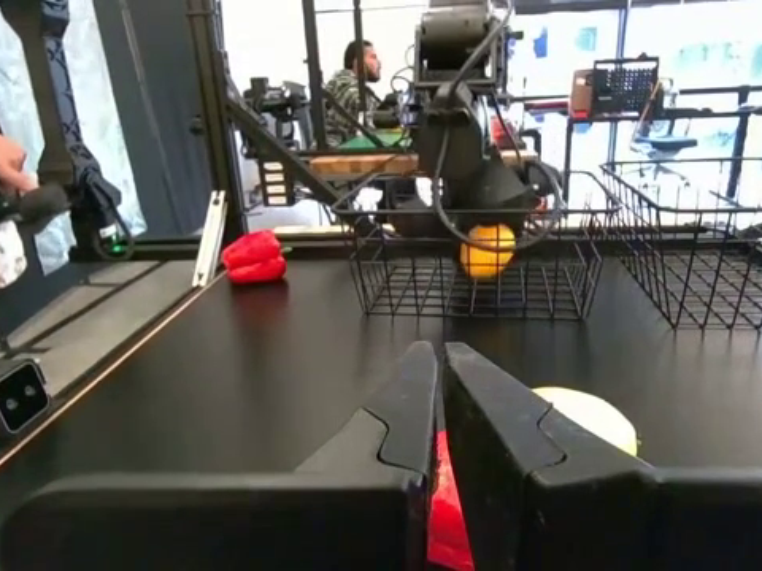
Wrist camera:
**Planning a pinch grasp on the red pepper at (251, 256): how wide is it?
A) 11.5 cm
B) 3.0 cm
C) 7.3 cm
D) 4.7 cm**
C

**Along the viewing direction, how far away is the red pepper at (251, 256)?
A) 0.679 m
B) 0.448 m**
A

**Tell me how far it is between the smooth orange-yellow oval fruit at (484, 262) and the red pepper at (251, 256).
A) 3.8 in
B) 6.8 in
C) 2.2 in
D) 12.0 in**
D

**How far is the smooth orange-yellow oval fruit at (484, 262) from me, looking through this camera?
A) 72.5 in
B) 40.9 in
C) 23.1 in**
C

